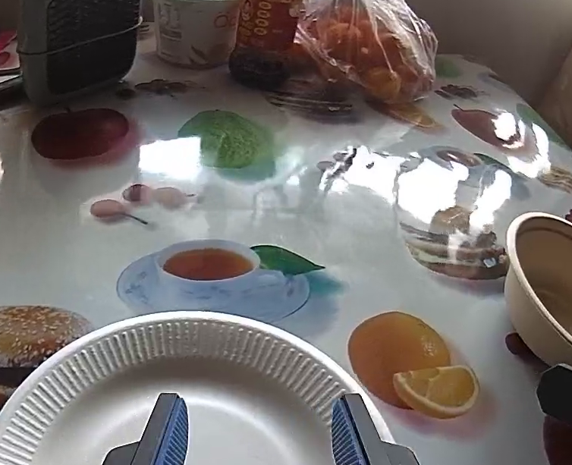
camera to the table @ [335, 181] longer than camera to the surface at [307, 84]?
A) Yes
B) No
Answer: B) No
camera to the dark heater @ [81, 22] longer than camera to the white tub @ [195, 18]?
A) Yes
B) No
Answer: B) No
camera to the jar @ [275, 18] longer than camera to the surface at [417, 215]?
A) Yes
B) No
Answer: A) Yes
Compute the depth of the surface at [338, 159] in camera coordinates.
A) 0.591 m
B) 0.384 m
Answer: B) 0.384 m
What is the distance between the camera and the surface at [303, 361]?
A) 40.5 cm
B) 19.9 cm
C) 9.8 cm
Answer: B) 19.9 cm
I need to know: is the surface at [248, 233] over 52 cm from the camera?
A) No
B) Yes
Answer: A) No
